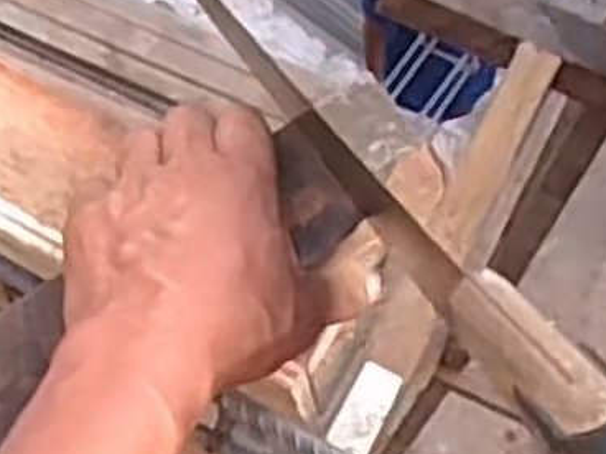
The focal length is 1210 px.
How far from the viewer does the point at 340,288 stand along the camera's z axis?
50.8 cm

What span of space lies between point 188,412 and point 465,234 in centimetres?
64.6

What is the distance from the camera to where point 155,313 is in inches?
16.82

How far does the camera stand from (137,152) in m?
0.51

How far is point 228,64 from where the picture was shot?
2.72 meters

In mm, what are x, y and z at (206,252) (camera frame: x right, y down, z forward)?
(-37, 9, 458)

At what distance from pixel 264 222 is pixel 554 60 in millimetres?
667

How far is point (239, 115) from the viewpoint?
51.1cm

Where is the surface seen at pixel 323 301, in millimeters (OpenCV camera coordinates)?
(8, 30, 496)

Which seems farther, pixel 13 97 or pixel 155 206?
pixel 13 97

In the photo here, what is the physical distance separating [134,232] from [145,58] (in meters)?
2.25

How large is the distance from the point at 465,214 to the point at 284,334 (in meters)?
0.58

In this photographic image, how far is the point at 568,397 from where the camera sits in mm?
339

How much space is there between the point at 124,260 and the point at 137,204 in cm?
2.7

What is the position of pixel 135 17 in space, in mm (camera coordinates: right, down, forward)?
(-382, -479, 2737)

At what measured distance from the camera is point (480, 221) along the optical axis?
1.04 meters

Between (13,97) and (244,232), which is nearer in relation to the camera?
(244,232)

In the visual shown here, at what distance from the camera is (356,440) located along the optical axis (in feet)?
3.12

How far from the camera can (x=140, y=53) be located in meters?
2.71

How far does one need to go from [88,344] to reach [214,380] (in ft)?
0.15
